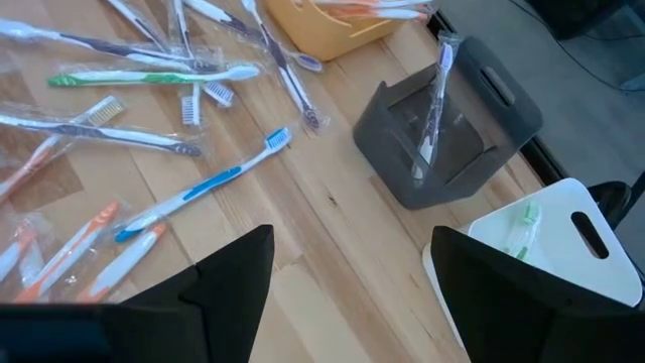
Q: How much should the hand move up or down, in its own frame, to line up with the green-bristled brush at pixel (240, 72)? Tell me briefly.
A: You'd move 44 millimetres up.
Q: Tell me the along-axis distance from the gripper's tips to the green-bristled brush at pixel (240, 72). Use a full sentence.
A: Depth-wise, along the approach, the green-bristled brush at pixel (240, 72) lies in front of the fingers by 264 millimetres.
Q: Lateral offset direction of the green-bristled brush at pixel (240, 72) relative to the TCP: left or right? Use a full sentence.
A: To bring the tool in line with the green-bristled brush at pixel (240, 72), nudge it left.
